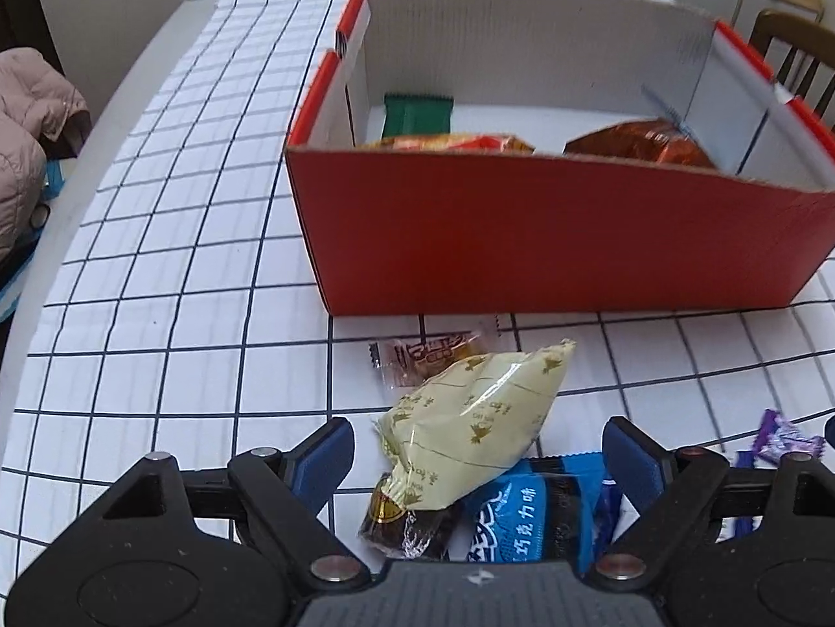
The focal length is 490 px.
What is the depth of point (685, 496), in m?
0.077
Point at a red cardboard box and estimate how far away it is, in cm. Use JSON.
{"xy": [575, 240], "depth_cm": 20.7}
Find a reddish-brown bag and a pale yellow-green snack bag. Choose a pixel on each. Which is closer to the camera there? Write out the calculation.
Reddish-brown bag: at (640, 146), depth ~ 27.6 cm
Pale yellow-green snack bag: at (478, 422), depth ~ 16.0 cm
Depths: 16.0 < 27.6
Answer: pale yellow-green snack bag
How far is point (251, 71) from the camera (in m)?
0.404
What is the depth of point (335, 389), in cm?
22.6
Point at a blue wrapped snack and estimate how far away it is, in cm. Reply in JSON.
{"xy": [530, 519], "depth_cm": 16.0}
